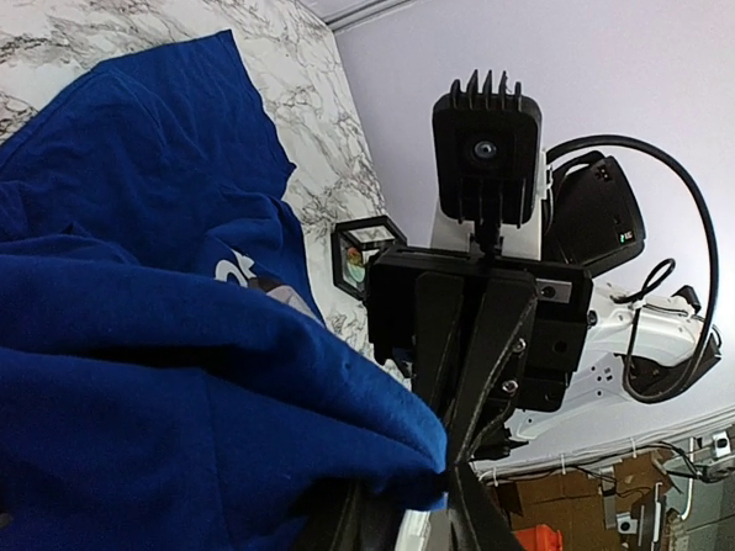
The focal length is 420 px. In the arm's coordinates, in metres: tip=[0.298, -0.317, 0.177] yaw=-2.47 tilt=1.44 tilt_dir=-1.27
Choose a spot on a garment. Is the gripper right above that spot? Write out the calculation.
Garment: pixel (176, 403)
Going straight down, the gripper lands at: (406, 480)
Offset right in the picture ≈ -0.049 m
Offset up in the picture ≈ 0.003 m
Picture right, in the arm's axes = (cos(yaw), sin(yaw)) = (cos(-2.47), sin(-2.47)) = (-0.783, -0.622)
Picture up, in the arm's axes = (-sin(yaw), cos(yaw)) = (0.622, -0.783)
Move = offset right · picture right + offset up · picture up = -0.049 · (-0.783, -0.622) + 0.003 · (0.622, -0.783) = (0.040, 0.028) m
New position = tip + move = (0.298, -0.317) + (0.040, 0.028) = (0.338, -0.289) m
Length of the move = √(0.040² + 0.028²) = 0.049 m
Lined up (within 0.02 m)? 0.049 ≥ 0.02, so no
